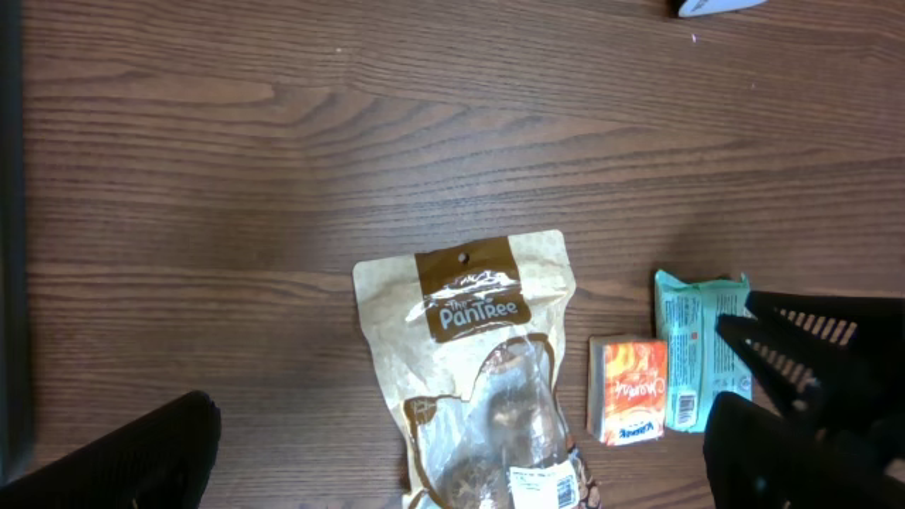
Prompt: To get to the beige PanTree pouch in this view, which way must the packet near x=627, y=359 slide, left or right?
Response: left

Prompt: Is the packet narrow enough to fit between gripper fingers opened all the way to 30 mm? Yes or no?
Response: No.

